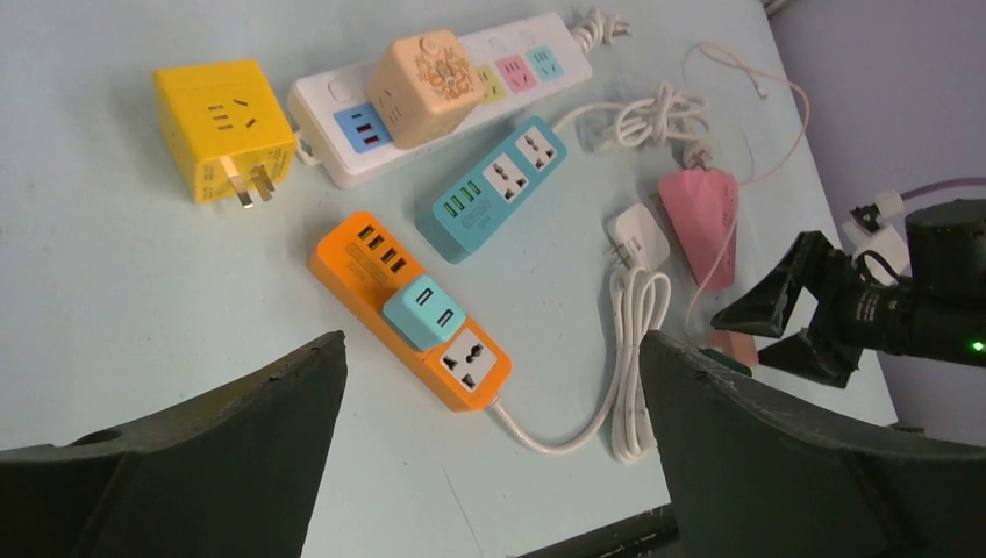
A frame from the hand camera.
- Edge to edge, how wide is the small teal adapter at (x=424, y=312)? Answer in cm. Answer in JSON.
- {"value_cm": 4.3}
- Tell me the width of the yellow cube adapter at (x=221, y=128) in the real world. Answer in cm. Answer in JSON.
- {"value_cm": 7.0}
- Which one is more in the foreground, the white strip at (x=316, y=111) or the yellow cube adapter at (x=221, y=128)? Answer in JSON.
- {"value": "yellow cube adapter"}
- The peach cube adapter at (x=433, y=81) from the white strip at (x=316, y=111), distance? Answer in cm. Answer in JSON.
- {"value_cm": 8.5}
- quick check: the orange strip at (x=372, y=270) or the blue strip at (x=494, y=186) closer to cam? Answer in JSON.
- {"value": "orange strip"}
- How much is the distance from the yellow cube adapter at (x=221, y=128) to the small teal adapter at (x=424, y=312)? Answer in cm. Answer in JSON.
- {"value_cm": 15.5}
